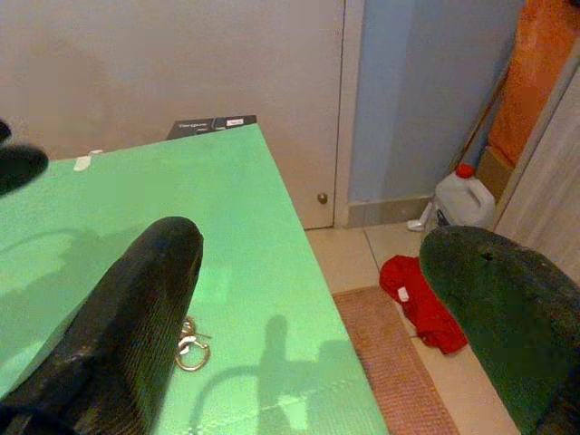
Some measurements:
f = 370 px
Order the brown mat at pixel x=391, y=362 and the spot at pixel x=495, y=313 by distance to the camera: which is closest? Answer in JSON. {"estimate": "spot at pixel x=495, y=313"}
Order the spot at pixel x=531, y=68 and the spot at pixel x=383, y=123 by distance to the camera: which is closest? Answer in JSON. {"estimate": "spot at pixel x=531, y=68"}
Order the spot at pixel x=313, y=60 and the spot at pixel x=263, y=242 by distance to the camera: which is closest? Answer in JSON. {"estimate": "spot at pixel x=263, y=242"}
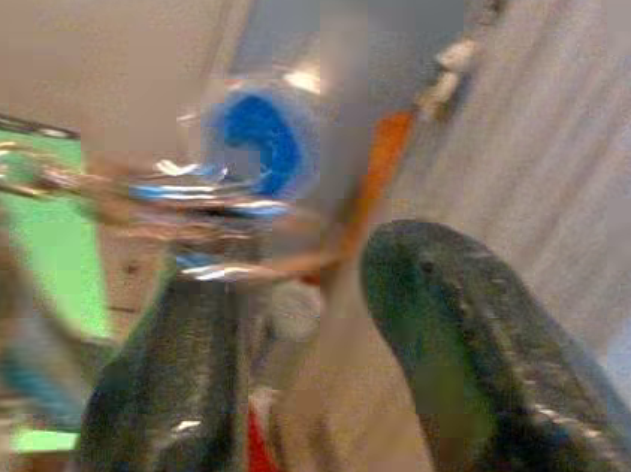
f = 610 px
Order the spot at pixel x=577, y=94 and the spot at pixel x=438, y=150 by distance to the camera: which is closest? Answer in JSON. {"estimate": "spot at pixel x=577, y=94"}
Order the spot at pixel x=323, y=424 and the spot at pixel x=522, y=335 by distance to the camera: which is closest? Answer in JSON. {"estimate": "spot at pixel x=522, y=335"}
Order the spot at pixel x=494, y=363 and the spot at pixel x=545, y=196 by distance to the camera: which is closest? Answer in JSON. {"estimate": "spot at pixel x=494, y=363"}
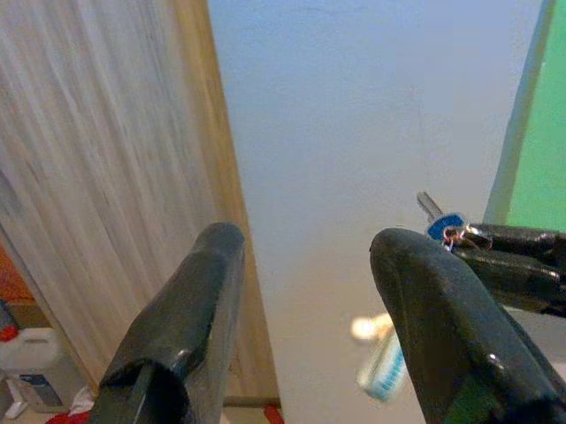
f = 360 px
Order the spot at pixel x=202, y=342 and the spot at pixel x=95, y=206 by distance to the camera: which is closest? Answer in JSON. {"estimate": "spot at pixel x=202, y=342"}
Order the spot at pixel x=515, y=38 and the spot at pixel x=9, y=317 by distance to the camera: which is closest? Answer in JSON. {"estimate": "spot at pixel x=515, y=38"}
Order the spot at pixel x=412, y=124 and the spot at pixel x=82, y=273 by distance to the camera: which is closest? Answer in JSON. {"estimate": "spot at pixel x=412, y=124"}
